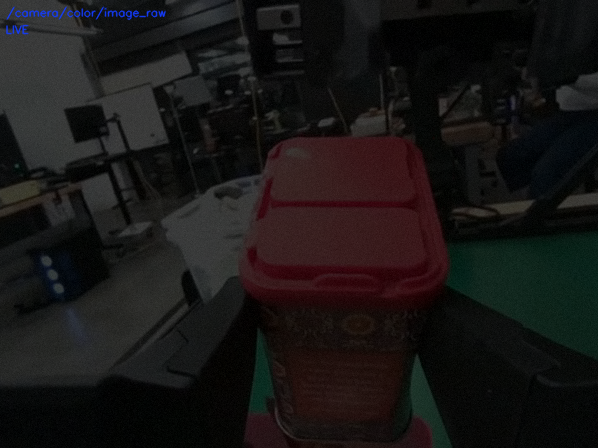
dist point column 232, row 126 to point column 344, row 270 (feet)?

About 14.8 feet

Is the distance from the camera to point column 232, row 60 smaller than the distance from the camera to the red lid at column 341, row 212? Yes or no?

No

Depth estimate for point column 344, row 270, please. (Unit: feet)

About 0.3 feet

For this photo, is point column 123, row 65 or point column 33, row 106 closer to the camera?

Point column 33, row 106

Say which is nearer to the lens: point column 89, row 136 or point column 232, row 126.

Point column 89, row 136

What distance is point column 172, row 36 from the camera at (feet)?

About 16.0 feet

